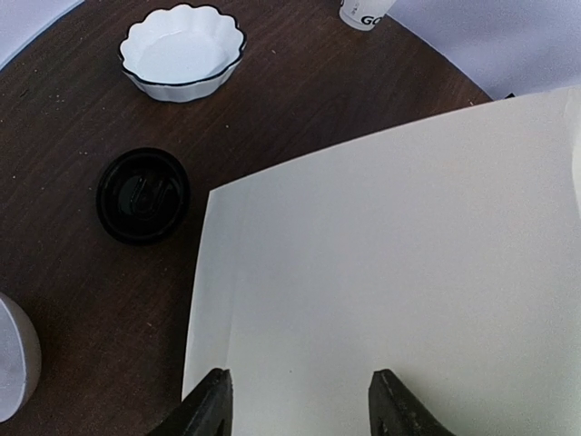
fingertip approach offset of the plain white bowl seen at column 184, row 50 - 30 centimeters
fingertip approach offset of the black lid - 18 centimeters
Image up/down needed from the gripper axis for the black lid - Up
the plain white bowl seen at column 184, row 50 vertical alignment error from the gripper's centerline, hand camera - 15 centimeters up
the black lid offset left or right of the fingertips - 15 centimeters left
